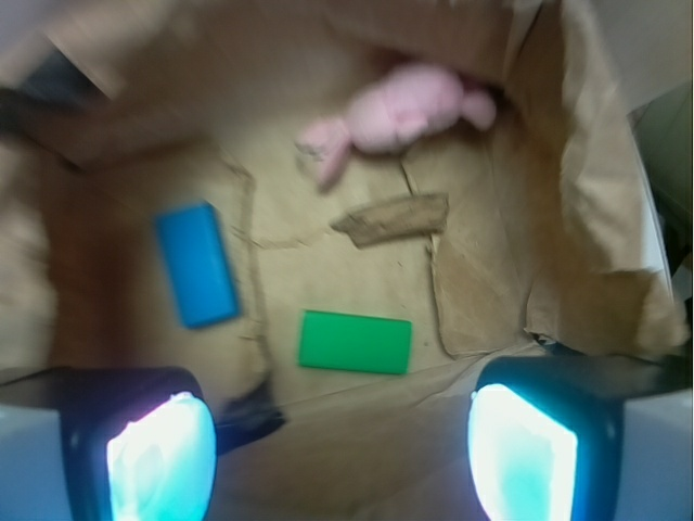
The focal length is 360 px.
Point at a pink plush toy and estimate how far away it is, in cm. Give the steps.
Position in the image: (395, 114)
Edges: (306, 149), (479, 84)
Apparent span = sqrt((479 - 306)^2 + (149 - 84)^2) = 185 px
Actual span: about 9.7 cm
Depth = focal length * actual span / apparent span = 360 * 9.7 / 185 = 18.9 cm
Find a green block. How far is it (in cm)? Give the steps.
Position in the image: (356, 342)
Edges: (300, 338), (411, 348)
Apparent span = sqrt((411 - 300)^2 + (348 - 338)^2) = 111 px
Actual span: about 6.2 cm
Depth = focal length * actual span / apparent span = 360 * 6.2 / 111 = 20.1 cm
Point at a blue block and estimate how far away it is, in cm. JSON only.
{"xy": [196, 263], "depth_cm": 18.6}
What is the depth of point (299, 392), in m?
0.20
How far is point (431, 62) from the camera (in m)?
0.17
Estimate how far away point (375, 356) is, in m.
0.20
